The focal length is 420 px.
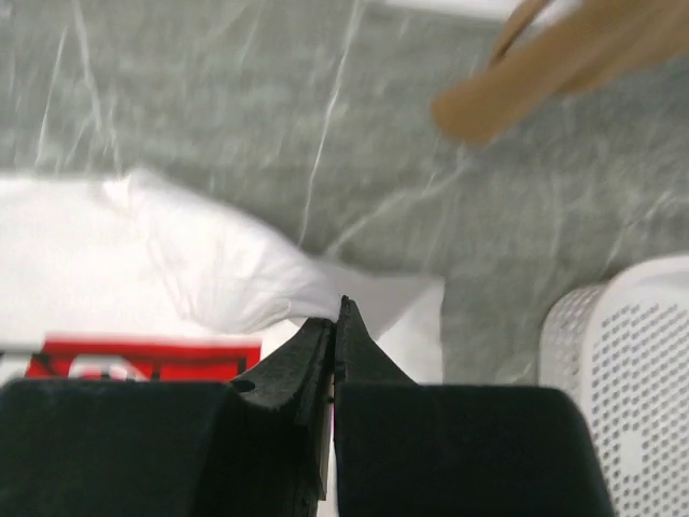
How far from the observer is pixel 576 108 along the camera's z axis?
386mm

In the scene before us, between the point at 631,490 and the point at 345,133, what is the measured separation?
41.1 centimetres

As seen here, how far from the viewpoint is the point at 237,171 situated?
32.6cm

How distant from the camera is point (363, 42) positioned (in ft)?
1.141

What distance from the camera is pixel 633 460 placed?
1.261 ft

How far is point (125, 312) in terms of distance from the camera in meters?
0.308

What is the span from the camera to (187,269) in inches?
11.58

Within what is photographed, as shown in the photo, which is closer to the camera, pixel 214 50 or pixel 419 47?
pixel 214 50

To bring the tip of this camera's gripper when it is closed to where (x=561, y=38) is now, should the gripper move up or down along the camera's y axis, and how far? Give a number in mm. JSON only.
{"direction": "up", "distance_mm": 103}

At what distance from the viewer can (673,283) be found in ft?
1.259

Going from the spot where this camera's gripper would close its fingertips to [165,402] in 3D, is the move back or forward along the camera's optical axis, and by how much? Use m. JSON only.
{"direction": "back", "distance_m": 0.116}

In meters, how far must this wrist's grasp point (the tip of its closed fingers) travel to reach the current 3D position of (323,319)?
0.030

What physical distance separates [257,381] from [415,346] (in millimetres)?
287

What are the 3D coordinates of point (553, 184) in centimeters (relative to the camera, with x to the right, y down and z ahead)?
(18.1, -6.5, 38.0)

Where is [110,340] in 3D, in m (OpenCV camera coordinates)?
(-0.176, 0.061, 0.305)

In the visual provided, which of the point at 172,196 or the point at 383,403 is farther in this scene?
the point at 172,196

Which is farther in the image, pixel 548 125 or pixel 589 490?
pixel 548 125

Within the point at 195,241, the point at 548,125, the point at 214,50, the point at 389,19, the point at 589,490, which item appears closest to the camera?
the point at 589,490

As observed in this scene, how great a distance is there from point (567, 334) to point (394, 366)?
11.12 inches

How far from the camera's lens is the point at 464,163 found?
1.191 ft

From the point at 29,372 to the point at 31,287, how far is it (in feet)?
0.196

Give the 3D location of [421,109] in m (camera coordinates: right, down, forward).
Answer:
(0.058, -0.124, 0.356)

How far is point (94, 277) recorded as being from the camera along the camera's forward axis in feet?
0.997

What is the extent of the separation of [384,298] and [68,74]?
0.947ft

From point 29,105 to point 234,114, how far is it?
14.1 centimetres

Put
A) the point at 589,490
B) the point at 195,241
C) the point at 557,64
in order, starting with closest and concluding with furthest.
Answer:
the point at 589,490 → the point at 557,64 → the point at 195,241

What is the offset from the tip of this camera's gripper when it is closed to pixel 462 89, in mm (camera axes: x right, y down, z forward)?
(60, -101, 61)
